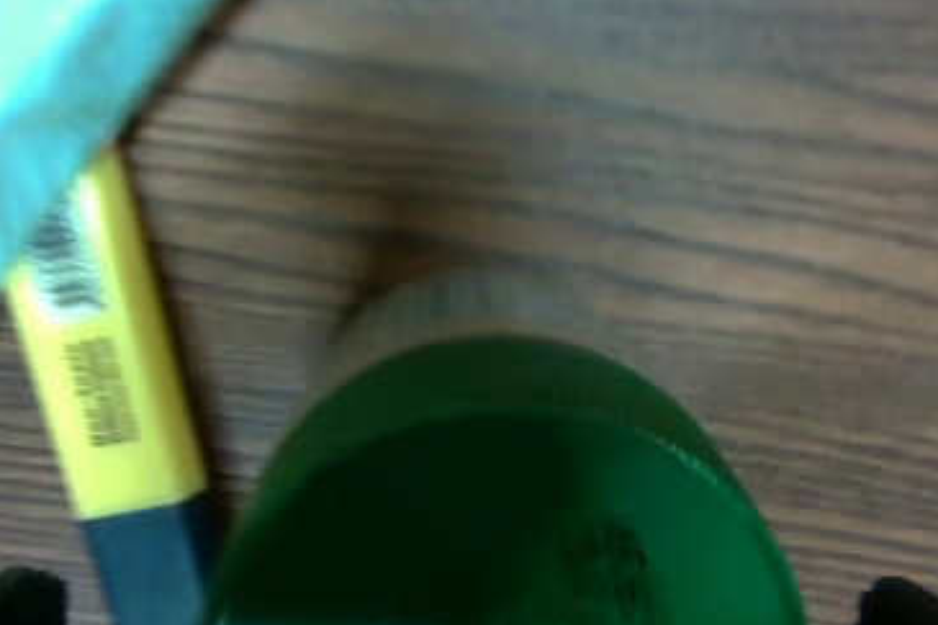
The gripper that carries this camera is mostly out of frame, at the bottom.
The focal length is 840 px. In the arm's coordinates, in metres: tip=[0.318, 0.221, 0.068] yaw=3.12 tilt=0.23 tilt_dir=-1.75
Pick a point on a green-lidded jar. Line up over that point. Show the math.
Green-lidded jar: at (507, 605)
Going straight down, the gripper lands at: (461, 616)
Offset right in the picture ~ 0.004 m
Offset up in the picture ~ 0.011 m
Picture right, in the arm's axes = (cos(yaw), sin(yaw)) = (cos(3.12), sin(3.12)) = (-1.000, 0.022)
Picture up, in the arm's axes = (-sin(yaw), cos(yaw)) = (-0.022, -1.000)
Move = offset right * picture right + offset up * picture up = 0.004 * (-1.000, 0.022) + 0.011 * (-0.022, -1.000) = (-0.004, -0.011) m
Goal = tip + move = (0.318, 0.221) + (-0.004, -0.011) = (0.314, 0.210) m
Length of the move = sqrt((-0.004)**2 + (-0.011)**2) = 0.012 m
Lined up already (within 0.02 m)? 0.012 < 0.02, so yes
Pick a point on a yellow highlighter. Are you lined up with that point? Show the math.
Yellow highlighter: at (86, 302)
Going straight down, the gripper lands at: (461, 616)
Offset right in the picture ~ -0.065 m
Offset up in the picture ~ 0.025 m
Picture right, in the arm's axes = (cos(yaw), sin(yaw)) = (cos(3.12), sin(3.12)) = (-1.000, 0.022)
Picture up, in the arm's axes = (-sin(yaw), cos(yaw)) = (-0.022, -1.000)
Move = offset right * picture right + offset up * picture up = -0.065 * (-1.000, 0.022) + 0.025 * (-0.022, -1.000) = (0.064, -0.026) m
Goal = tip + move = (0.318, 0.221) + (0.064, -0.026) = (0.382, 0.195) m
Length of the move = sqrt(0.064**2 + (-0.026)**2) = 0.069 m
Lined up (within 0.02 m)? 0.069 >= 0.02, so no
